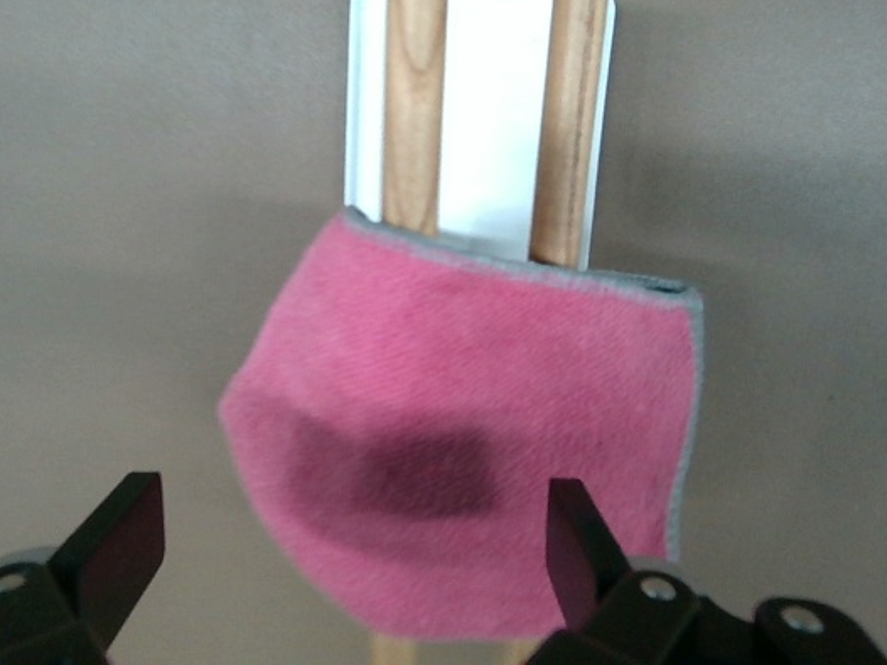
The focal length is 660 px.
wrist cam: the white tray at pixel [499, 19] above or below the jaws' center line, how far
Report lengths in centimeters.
15 cm up

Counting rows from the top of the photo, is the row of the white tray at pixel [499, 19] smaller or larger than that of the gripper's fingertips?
smaller

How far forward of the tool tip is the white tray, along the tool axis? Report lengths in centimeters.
approximately 11 cm

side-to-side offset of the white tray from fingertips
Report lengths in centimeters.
5 cm to the right

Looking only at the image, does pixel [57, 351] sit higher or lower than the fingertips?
higher

